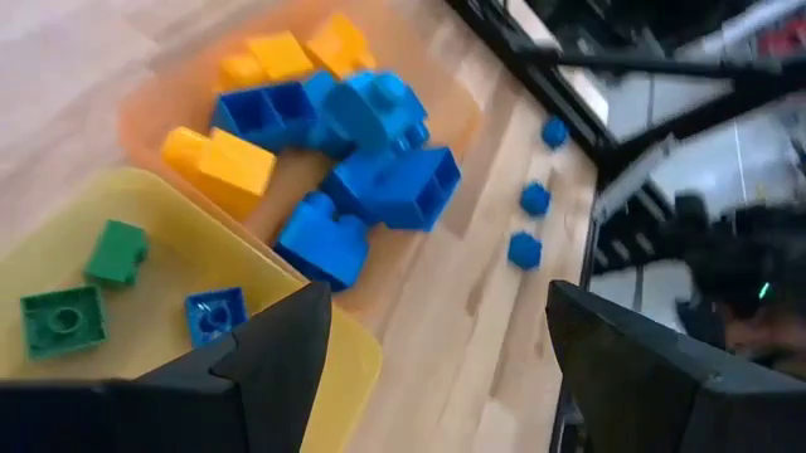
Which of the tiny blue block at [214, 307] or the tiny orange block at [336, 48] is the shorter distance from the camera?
The tiny blue block.
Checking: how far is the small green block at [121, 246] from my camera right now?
Roughly 0.222 m.
